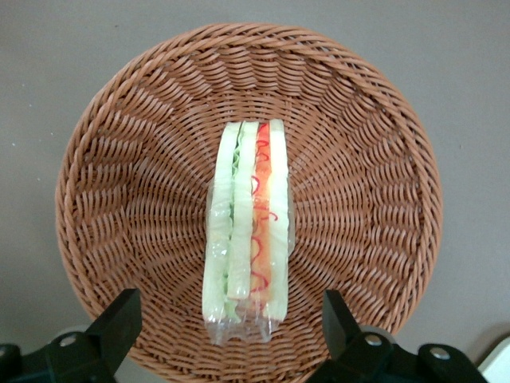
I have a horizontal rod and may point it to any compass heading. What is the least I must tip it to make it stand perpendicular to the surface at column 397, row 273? approximately 25°
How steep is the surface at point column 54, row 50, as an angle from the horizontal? approximately 0°
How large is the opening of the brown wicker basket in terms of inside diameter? approximately 0.265 m
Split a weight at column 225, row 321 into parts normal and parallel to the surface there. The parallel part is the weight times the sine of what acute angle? approximately 12°
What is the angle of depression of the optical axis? approximately 81°
